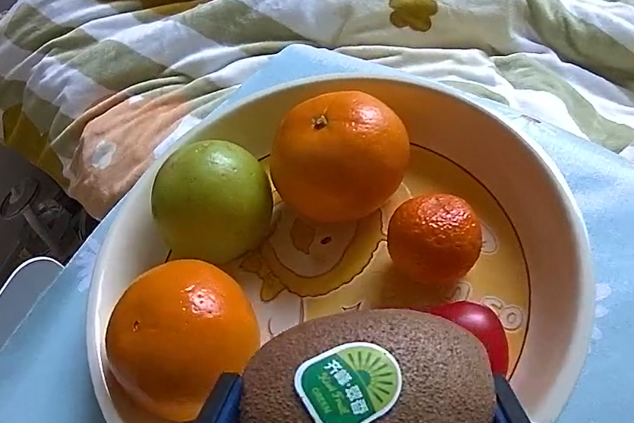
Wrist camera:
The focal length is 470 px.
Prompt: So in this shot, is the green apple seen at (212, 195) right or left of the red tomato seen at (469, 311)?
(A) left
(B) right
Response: (A) left

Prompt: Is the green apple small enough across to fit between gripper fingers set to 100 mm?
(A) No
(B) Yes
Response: (B) Yes

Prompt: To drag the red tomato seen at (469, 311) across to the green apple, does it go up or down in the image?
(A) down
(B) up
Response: (B) up

